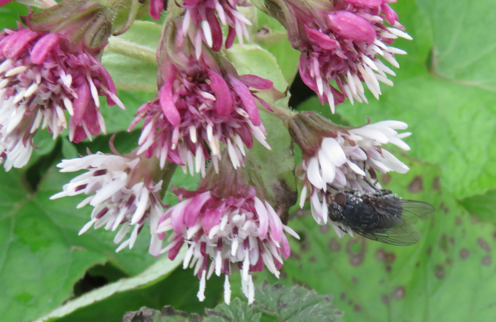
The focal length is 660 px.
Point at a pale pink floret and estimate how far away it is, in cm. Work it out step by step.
Location: (225, 235)
Endpoints: (160, 218), (289, 251)
Size in the image = √((289 - 160)² + (251 - 218)²) = 133 px
Physical size ≈ 1.1 cm
Depth = focal length × physical size / size in the image = 660 × 1.1 / 133 = 5.5 cm
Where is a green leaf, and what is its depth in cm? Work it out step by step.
Location: (273, 127)
Endpoints: (252, 45), (286, 214)
Size in the image = √((286 - 252)² + (214 - 45)²) = 172 px
Physical size ≈ 1.7 cm
Depth = focal length × physical size / size in the image = 660 × 1.7 / 172 = 6.5 cm
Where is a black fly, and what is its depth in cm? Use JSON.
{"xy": [378, 215], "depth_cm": 6.2}
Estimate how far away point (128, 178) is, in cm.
5.8
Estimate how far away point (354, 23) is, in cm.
5.5
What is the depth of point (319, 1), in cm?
5.8
